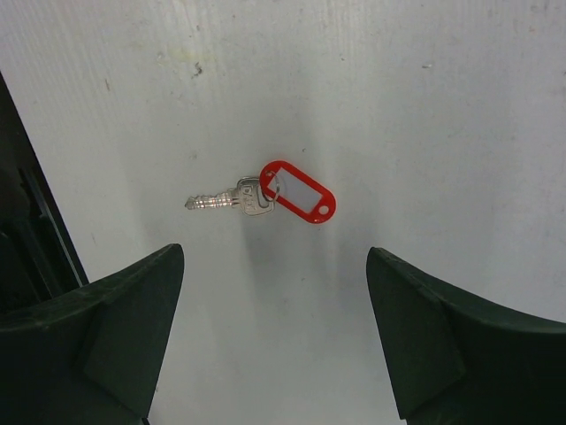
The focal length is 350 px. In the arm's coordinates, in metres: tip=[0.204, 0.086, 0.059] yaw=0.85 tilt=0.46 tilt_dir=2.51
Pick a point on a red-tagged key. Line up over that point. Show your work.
Red-tagged key: at (284, 181)
Spot straight below the gripper: (280, 203)
Gap right in the image ≈ 0.002 m
Gap up in the image ≈ 0.013 m
Image right, in the arm's axes = (cos(yaw), sin(yaw)) = (cos(0.85), sin(0.85)) = (0.660, 0.751)
Image up, in the arm's axes = (-sin(yaw), cos(yaw)) = (-0.751, 0.660)
Move = gap right × image right + gap up × image up = 0.002 × (0.660, 0.751) + 0.013 × (-0.751, 0.660) = (-0.008, 0.010) m
New position = tip + move = (0.204, 0.086) + (-0.008, 0.010) = (0.196, 0.096) m
Distance to move = √((-0.008)² + 0.010²) = 0.013 m
Lined up already (within 0.02 m)? 0.013 < 0.02, so yes
